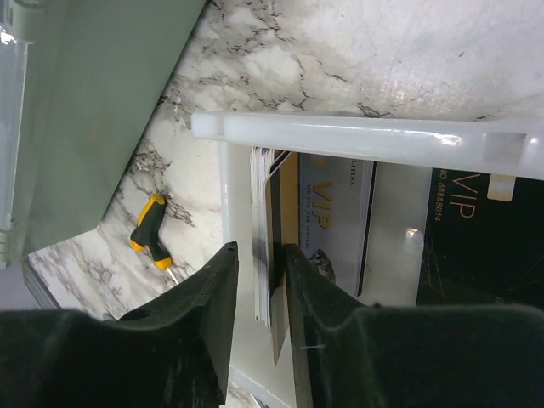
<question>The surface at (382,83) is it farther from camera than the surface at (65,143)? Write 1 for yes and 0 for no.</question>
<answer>0</answer>
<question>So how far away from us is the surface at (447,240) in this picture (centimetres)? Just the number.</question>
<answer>14.8</answer>
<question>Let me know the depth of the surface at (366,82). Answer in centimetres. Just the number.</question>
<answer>16.3</answer>
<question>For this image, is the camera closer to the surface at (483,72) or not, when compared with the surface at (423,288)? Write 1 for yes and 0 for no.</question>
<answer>1</answer>
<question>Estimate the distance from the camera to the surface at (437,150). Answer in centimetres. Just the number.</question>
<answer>7.6</answer>
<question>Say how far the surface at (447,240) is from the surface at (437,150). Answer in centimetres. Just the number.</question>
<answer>8.7</answer>
